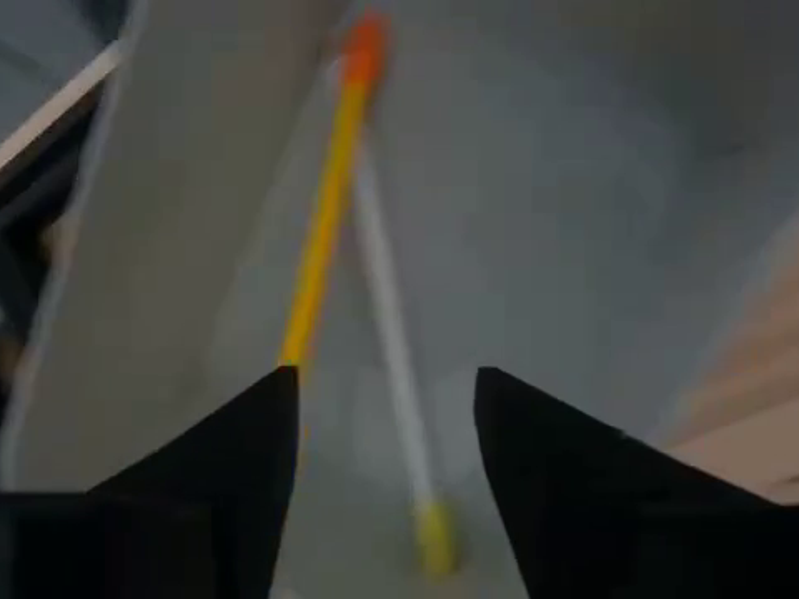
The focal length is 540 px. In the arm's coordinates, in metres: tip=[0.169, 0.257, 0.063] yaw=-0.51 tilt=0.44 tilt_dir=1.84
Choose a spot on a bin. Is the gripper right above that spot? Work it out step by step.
Bin: at (145, 250)
Going straight down, the gripper lands at: (450, 350)
Offset right in the picture ≈ -0.084 m
Offset up in the picture ≈ 0.033 m
Picture right, in the arm's axes = (cos(yaw), sin(yaw)) = (cos(-0.51), sin(-0.51)) = (0.873, -0.488)
Picture up, in the arm's axes = (-sin(yaw), cos(yaw)) = (0.488, 0.873)
Move = offset right * picture right + offset up * picture up = -0.084 * (0.873, -0.488) + 0.033 * (0.488, 0.873) = (-0.057, 0.070) m
Target = tip + move = (0.169, 0.257) + (-0.057, 0.070) = (0.112, 0.327) m
Distance to move = sqrt((-0.057)^2 + 0.070^2) = 0.090 m
Lined up (within 0.02 m)? 0.090 >= 0.02, so no
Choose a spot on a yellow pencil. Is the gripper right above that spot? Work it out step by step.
Yellow pencil: at (318, 217)
Going straight down, the gripper lands at: (450, 350)
Offset right in the picture ≈ -0.044 m
Offset up in the picture ≈ 0.045 m
Picture right, in the arm's axes = (cos(yaw), sin(yaw)) = (cos(-0.51), sin(-0.51)) = (0.873, -0.488)
Picture up, in the arm's axes = (-sin(yaw), cos(yaw)) = (0.488, 0.873)
Move = offset right * picture right + offset up * picture up = -0.044 * (0.873, -0.488) + 0.045 * (0.488, 0.873) = (-0.016, 0.061) m
Target = tip + move = (0.169, 0.257) + (-0.016, 0.061) = (0.153, 0.318) m
Distance to move = sqrt((-0.016)^2 + 0.061^2) = 0.063 m
Lined up (within 0.02 m)? 0.063 >= 0.02, so no
